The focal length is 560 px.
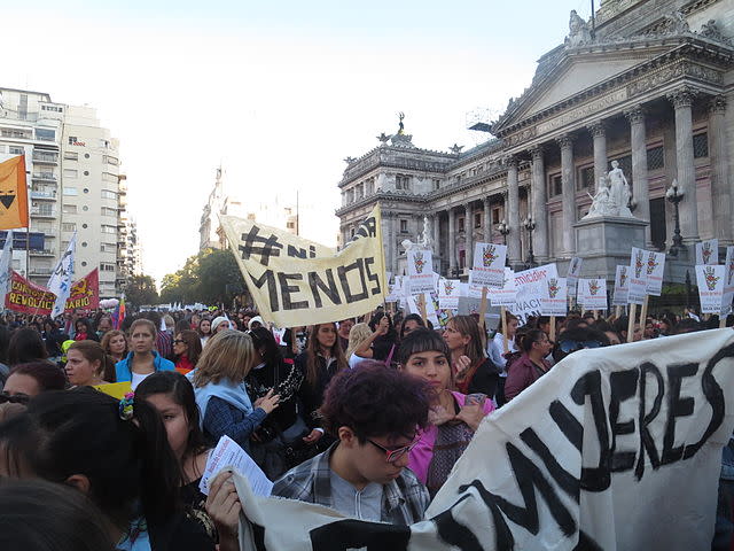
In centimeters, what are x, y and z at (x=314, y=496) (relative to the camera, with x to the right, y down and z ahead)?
(-19, 82, 208)

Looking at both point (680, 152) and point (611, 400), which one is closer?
point (611, 400)

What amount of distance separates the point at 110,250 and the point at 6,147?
15.1m

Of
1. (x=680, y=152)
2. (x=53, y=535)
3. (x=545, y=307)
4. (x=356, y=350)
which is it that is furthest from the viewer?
(x=680, y=152)

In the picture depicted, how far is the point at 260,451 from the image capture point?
13.2 feet

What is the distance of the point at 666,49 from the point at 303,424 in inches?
1232

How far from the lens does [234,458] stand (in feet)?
7.22

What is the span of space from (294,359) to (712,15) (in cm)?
3615

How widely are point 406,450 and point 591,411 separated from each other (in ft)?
2.28

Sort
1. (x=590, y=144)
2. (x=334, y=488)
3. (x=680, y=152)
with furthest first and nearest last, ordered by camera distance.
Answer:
(x=590, y=144)
(x=680, y=152)
(x=334, y=488)

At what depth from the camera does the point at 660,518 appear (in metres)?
2.25

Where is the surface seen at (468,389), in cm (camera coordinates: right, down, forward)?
(83, 94, 461)

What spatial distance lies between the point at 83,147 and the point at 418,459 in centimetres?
7253

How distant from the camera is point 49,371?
3322mm

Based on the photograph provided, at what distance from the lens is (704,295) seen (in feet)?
35.0

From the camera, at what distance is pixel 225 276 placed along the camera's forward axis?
54562 millimetres

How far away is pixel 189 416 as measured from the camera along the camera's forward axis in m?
2.84

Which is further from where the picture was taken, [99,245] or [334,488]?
[99,245]

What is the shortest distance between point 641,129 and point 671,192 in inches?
277

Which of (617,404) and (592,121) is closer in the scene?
(617,404)

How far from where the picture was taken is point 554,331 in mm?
10508

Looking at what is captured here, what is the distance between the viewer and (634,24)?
1447 inches

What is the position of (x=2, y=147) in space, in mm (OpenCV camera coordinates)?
(-38229, -13425, 58969)
